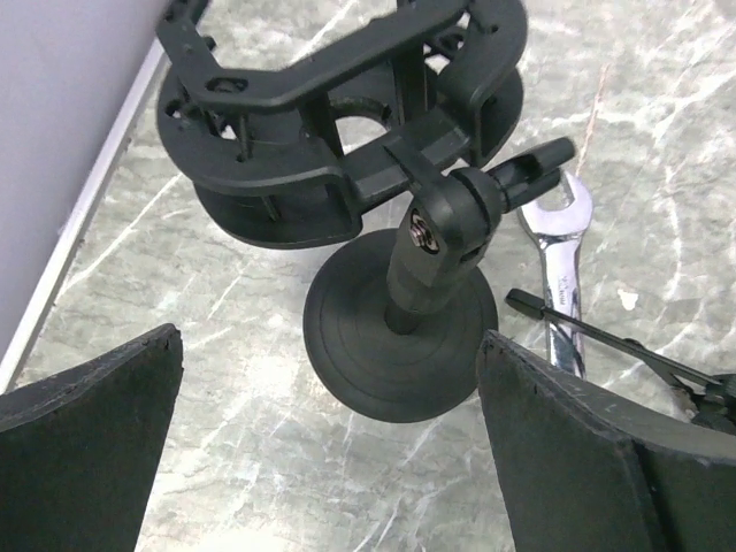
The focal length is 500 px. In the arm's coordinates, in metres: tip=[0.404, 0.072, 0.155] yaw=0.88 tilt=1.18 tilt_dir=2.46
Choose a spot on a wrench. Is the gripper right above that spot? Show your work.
Wrench: at (557, 229)
Where the gripper would land: (344, 377)
Gap right in the picture ≈ 0.125 m
Gap up in the picture ≈ 0.088 m
Picture right, in the arm's axes = (cos(yaw), sin(yaw)) = (cos(0.88), sin(0.88)) = (0.637, 0.771)
Picture up, in the arm's axes = (-sin(yaw), cos(yaw)) = (-0.771, 0.637)
Move = gap right × picture right + gap up × picture up = 0.125 × (0.637, 0.771) + 0.088 × (-0.771, 0.637) = (0.012, 0.152) m
Target = tip + move = (0.404, 0.072) + (0.012, 0.152) = (0.416, 0.224) m
Distance to move = √(0.012² + 0.152²) = 0.152 m
Lined up (within 0.02 m)? 0.152 ≥ 0.02, so no
